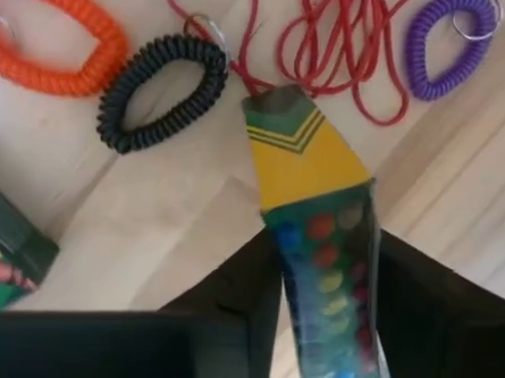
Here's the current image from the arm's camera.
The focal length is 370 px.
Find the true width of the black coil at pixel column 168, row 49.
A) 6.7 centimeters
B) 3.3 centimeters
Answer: B
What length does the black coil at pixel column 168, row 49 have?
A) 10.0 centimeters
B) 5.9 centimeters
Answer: B
